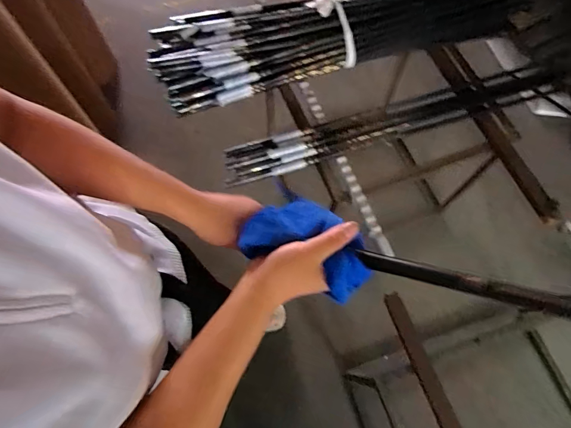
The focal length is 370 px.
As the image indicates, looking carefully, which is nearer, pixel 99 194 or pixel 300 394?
pixel 99 194

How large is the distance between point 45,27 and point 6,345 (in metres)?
1.14

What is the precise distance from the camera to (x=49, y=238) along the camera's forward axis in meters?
0.26

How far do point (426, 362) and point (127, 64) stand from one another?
1.69 meters

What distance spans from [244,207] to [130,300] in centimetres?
15.7

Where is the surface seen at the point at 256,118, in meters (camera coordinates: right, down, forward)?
(-0.123, -0.406, 1.592)

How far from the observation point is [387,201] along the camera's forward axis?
4.966 ft

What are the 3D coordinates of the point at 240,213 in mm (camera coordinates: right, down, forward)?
(-51, 0, 420)

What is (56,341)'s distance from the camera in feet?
0.82

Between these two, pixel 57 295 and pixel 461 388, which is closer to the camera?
pixel 57 295

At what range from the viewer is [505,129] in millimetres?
948

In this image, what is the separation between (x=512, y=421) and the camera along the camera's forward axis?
1.13 m

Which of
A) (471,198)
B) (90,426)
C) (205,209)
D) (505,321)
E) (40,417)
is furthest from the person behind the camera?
(471,198)

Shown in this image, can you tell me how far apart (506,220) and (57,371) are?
137.9 cm

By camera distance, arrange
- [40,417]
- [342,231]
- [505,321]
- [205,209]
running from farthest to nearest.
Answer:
[505,321]
[205,209]
[342,231]
[40,417]

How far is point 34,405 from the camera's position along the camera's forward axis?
0.22 m

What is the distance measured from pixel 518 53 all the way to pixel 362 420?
1.65 metres

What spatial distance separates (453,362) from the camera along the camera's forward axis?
4.189 feet

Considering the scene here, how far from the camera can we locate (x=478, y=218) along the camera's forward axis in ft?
4.37

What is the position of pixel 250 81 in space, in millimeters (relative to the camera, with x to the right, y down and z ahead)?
(-84, -317, 896)

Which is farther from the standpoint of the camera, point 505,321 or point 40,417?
point 505,321

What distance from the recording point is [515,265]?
4.121 ft

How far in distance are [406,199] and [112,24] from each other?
5.115 feet
